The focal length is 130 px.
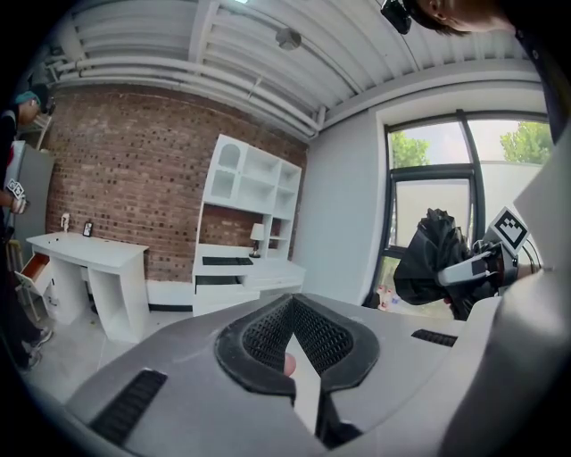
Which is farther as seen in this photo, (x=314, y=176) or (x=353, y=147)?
(x=314, y=176)

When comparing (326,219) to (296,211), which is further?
(296,211)

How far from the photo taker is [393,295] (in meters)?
1.14

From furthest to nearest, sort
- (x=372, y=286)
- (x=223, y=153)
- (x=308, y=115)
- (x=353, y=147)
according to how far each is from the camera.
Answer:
1. (x=308, y=115)
2. (x=353, y=147)
3. (x=372, y=286)
4. (x=223, y=153)

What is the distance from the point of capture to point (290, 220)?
1611mm

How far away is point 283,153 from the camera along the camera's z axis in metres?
1.77

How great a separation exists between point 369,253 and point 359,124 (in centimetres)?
150.8

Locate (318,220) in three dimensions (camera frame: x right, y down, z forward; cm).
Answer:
(35.8, -8.2, 166.1)

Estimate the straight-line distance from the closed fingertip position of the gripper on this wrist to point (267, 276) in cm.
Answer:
105.3

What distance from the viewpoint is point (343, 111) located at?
1337 mm

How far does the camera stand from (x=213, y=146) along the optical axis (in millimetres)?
1265

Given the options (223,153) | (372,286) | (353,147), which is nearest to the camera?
(223,153)

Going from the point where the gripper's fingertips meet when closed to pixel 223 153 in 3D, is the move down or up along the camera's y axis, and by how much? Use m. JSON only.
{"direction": "up", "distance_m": 0.733}

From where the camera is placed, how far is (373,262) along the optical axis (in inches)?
47.08

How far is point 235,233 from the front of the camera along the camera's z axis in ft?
5.02

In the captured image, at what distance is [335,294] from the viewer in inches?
51.79

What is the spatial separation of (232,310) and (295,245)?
1.85 meters

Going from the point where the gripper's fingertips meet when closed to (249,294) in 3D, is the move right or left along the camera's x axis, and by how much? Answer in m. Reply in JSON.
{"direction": "left", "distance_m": 0.268}

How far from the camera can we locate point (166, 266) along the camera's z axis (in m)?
1.11

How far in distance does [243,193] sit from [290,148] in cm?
101.4

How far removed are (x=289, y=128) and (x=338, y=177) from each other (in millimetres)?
1051

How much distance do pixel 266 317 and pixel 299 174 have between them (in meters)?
1.70

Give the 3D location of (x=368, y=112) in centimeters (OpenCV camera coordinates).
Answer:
(95.0, -139.8, 119.5)

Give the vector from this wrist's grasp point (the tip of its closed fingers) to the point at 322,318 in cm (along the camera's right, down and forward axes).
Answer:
(1.3, 0.4, -3.6)

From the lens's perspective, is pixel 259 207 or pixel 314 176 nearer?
pixel 259 207

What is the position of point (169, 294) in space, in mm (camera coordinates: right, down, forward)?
(-1301, 729, 1099)

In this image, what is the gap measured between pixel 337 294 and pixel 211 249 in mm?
1413
